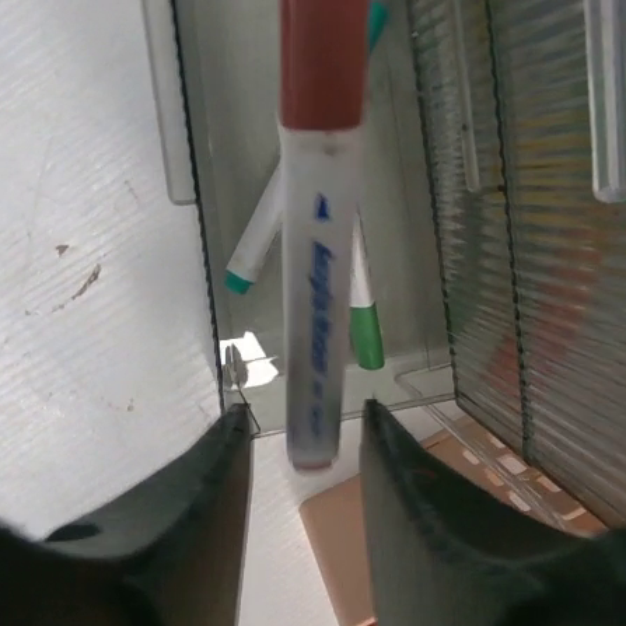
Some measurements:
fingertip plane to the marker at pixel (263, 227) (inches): 4.7
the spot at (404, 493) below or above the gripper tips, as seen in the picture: below
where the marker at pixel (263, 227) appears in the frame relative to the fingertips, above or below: above
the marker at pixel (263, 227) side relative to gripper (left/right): left
